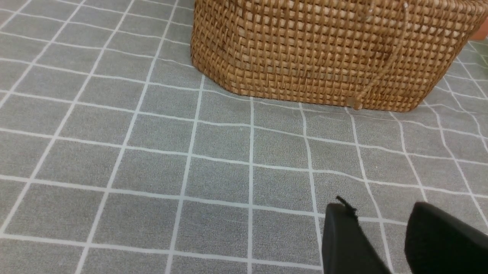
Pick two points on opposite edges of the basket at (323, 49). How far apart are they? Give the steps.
True size ≈ 25.1 cm
Opposite edges: (190, 55), (457, 55)
Size in pixels = 457 − 190 = 267 px
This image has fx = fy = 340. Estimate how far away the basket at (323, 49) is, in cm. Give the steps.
Depth = focal length × true size ÷ size in pixels = 340 × 25.1 ÷ 267 = 32.0 cm
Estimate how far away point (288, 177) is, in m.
0.27
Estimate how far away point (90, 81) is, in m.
0.31
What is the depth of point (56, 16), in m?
0.37
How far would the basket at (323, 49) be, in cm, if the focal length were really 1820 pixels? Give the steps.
Depth = focal length × true size ÷ size in pixels = 1820 × 25.1 ÷ 267 = 171.1 cm
